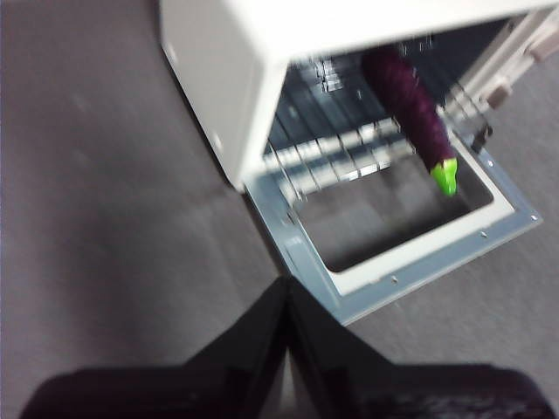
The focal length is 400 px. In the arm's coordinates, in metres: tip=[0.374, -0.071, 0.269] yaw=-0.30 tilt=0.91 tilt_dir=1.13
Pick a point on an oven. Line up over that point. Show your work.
Oven: at (219, 71)
Where the gripper would land: (234, 395)
Gap right in the picture: about -0.035 m
Gap up in the picture: about 0.216 m
Picture right, in the arm's axes = (cos(yaw), sin(yaw)) = (cos(-0.30), sin(-0.30)) = (0.955, -0.296)
Picture up, in the arm's axes = (-sin(yaw), cos(yaw)) = (0.296, 0.955)
Move = gap right * picture right + gap up * picture up = -0.035 * (0.955, -0.296) + 0.216 * (0.296, 0.955) = (0.031, 0.217) m
New position = tip + move = (0.374, -0.071) + (0.031, 0.217) = (0.405, 0.146) m
Length of the move = sqrt(0.031^2 + 0.217^2) = 0.219 m
Already lined up (within 0.02 m)? 0.219 >= 0.02, so no
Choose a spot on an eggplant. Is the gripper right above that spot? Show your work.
Eggplant: at (410, 99)
Where the gripper would land: (234, 395)
Gap right in the picture: about 0.141 m
Gap up in the picture: about 0.241 m
Picture right, in the arm's axes = (cos(yaw), sin(yaw)) = (cos(-0.30), sin(-0.30)) = (0.955, -0.296)
Picture up, in the arm's axes = (-sin(yaw), cos(yaw)) = (0.296, 0.955)
Move = gap right * picture right + gap up * picture up = 0.141 * (0.955, -0.296) + 0.241 * (0.296, 0.955) = (0.206, 0.188) m
New position = tip + move = (0.374, -0.071) + (0.206, 0.188) = (0.580, 0.117) m
Length of the move = sqrt(0.206^2 + 0.188^2) = 0.279 m
Lined up (within 0.02 m)? 0.279 >= 0.02, so no
